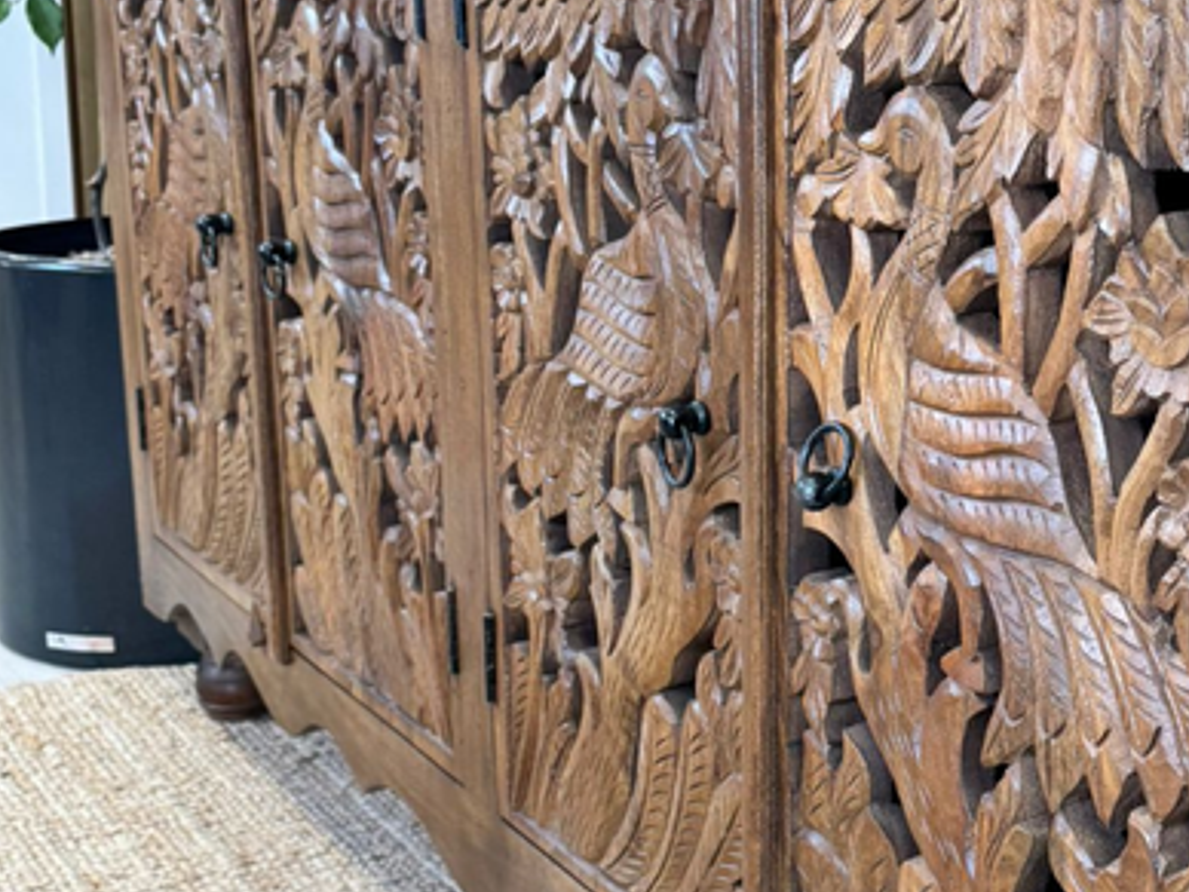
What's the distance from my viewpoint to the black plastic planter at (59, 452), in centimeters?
That's 285.5 cm.
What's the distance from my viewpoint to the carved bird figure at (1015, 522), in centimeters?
That's 152.0 cm.
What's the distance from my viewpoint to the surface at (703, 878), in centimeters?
That's 182.5 cm.
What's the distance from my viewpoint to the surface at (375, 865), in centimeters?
That's 241.4 cm.
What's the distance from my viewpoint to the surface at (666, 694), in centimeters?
That's 186.1 cm.
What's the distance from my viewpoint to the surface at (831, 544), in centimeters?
That's 169.6 cm.
